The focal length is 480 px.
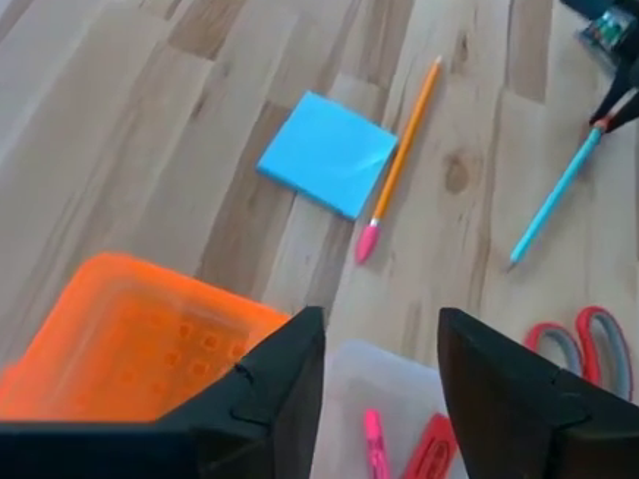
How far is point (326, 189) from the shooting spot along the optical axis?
1.084ft

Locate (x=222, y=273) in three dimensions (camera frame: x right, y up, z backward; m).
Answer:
(-0.061, -0.021, -0.303)

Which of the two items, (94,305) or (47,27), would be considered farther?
(47,27)

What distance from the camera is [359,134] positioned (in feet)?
1.155

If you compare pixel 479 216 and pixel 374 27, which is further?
pixel 374 27

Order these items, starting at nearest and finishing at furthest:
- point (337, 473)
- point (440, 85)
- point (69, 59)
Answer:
1. point (337, 473)
2. point (69, 59)
3. point (440, 85)

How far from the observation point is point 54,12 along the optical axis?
357mm

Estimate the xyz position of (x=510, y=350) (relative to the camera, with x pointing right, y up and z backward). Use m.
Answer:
(0.033, -0.019, -0.080)

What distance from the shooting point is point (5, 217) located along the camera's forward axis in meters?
0.296

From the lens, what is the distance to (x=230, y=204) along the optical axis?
322 millimetres

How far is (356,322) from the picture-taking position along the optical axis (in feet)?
0.997

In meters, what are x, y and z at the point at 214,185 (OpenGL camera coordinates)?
(-0.070, 0.036, -0.325)

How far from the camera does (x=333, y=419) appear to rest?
275mm

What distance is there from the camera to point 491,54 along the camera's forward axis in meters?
0.416

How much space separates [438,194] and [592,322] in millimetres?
144

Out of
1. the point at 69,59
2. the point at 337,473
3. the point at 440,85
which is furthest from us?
the point at 440,85

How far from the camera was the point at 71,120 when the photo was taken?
0.327m

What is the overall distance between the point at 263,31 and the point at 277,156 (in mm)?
118

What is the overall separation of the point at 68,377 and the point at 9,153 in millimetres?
151

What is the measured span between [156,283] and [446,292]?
186mm

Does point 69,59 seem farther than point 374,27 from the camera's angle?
No

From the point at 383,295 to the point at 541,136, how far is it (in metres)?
0.204

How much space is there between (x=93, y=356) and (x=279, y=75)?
0.236 meters
